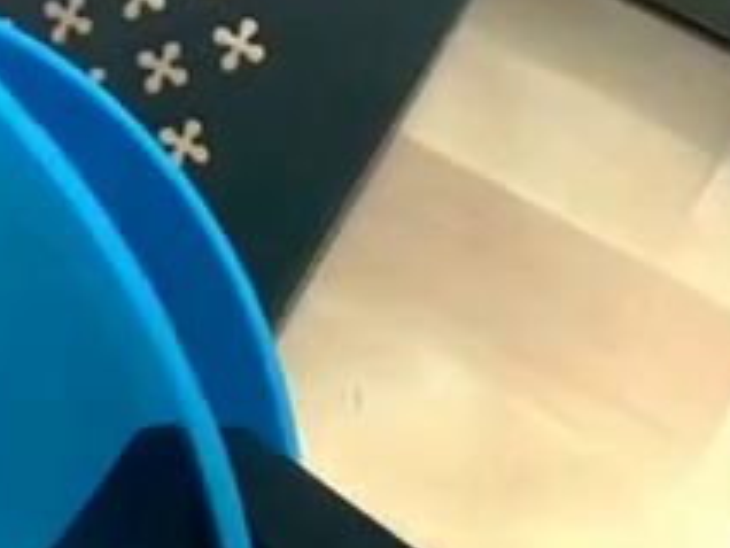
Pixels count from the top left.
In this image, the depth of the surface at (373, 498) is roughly 0.297 meters.
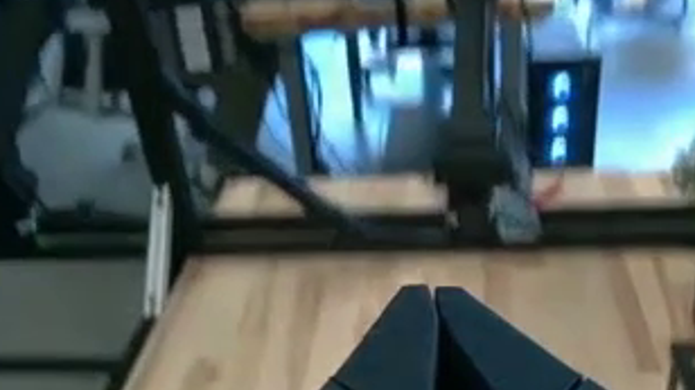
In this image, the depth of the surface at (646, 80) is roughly 3.293 meters.
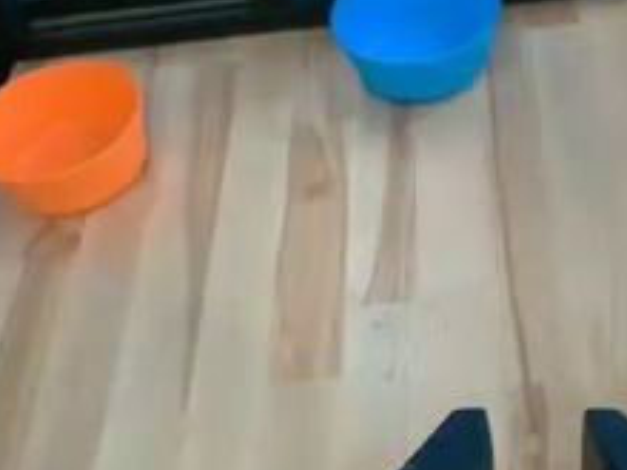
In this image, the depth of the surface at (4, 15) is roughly 0.763 meters.
